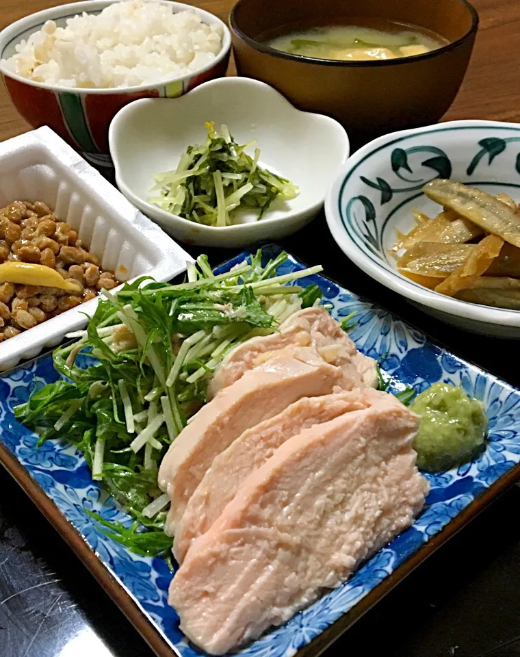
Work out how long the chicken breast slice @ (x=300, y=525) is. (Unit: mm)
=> 93 mm
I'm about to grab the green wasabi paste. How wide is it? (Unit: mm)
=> 28 mm
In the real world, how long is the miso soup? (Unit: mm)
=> 91 mm
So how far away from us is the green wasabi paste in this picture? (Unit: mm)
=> 304 mm
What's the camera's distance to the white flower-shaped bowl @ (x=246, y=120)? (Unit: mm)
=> 469 mm
